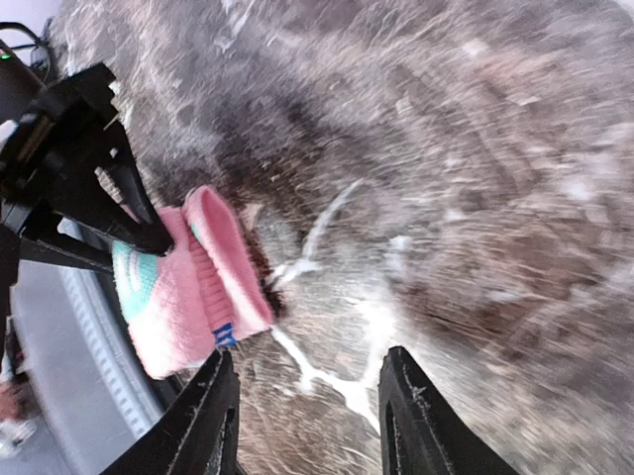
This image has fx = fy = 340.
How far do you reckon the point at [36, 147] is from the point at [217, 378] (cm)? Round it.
12 cm
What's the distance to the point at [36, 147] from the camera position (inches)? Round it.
4 in
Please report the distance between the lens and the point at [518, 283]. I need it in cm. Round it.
11 cm
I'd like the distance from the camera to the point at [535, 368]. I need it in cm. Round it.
11 cm
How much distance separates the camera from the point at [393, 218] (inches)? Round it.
5 in
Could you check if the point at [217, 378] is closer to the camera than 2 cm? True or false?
false
